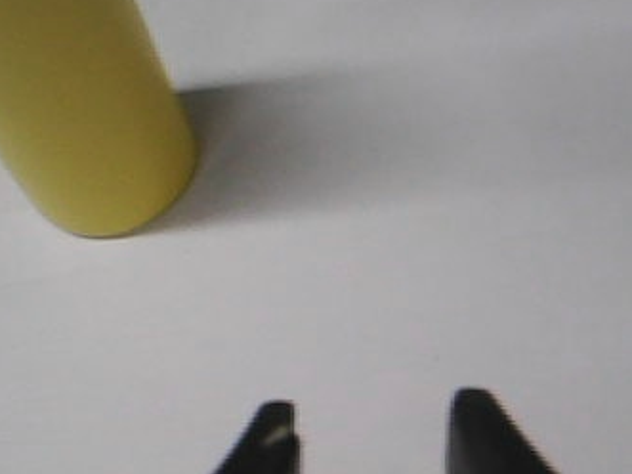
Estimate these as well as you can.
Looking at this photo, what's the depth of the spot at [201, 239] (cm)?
34.0cm
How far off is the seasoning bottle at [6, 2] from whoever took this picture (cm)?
24.2cm
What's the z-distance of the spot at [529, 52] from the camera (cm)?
36.8cm
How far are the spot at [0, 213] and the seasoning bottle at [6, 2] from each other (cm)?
13.0cm
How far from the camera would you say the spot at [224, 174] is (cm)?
35.4cm
